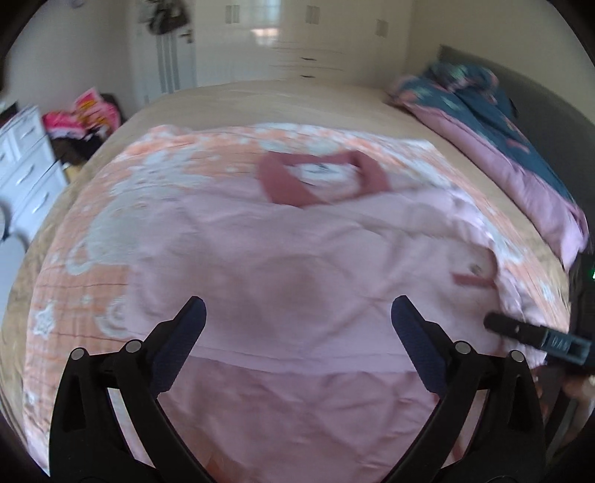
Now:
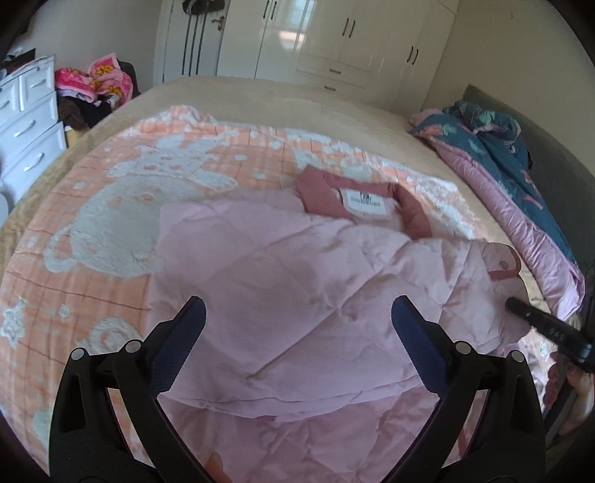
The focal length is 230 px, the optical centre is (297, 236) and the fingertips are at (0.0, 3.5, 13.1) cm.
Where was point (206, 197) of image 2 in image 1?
[187, 195]
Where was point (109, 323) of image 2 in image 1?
[120, 299]
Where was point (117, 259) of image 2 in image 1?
[123, 253]
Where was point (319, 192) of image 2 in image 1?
[278, 172]
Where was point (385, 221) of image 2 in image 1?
[343, 184]
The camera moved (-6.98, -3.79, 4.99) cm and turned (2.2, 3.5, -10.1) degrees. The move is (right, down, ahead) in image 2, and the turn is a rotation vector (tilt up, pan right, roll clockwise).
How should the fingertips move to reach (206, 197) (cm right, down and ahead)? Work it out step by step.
Same point in image 1: (187, 195)
Lens distortion: too large to triangulate
Depth by eye ≈ 31.1 cm
Right of the camera ≈ -13.2 cm
Down from the camera ≈ -5.8 cm
From the fingertips = (right, down, depth) - fingertips = (-13.2, -5.8, 31.1) - (0.0, 3.5, 13.1) = (-13.2, -9.3, 18.0) cm
Would closing now pinch that exact spot? no
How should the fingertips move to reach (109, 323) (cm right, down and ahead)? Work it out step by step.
Same point in image 1: (120, 299)
Lens distortion: too large to triangulate
Depth by eye ≈ 15.4 cm
Right of the camera ≈ -18.2 cm
Down from the camera ≈ 8.4 cm
From the fingertips = (right, down, depth) - fingertips = (-18.2, 8.4, 15.4) - (0.0, 3.5, 13.1) = (-18.2, 4.9, 2.3) cm
Would closing now pinch that exact spot? no
